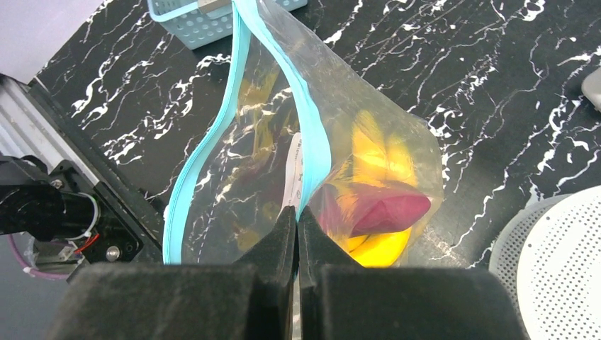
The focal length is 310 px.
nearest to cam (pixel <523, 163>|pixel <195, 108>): Pixel <523, 163>
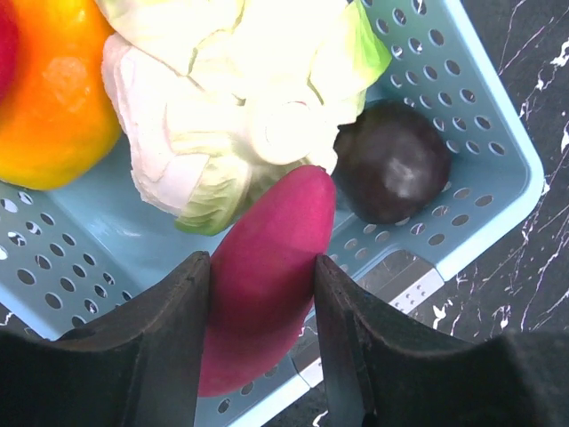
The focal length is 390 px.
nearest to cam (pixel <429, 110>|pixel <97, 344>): Pixel <97, 344>
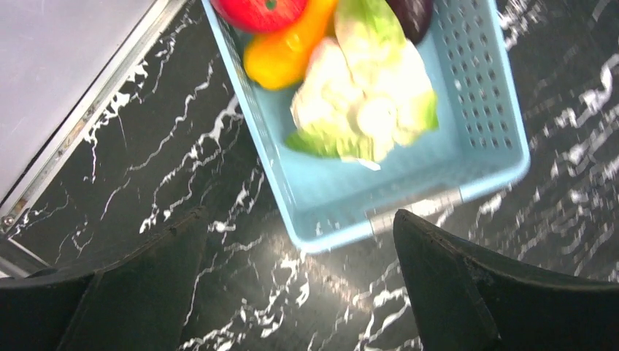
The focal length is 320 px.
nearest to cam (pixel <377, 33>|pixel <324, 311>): Pixel <377, 33>
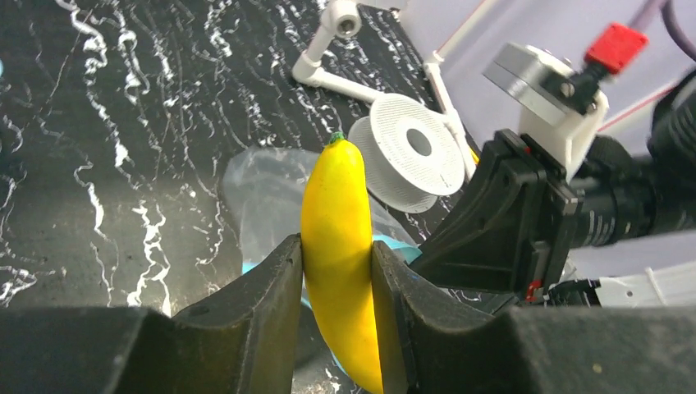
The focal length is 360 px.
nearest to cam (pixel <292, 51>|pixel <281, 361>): Pixel <281, 361>
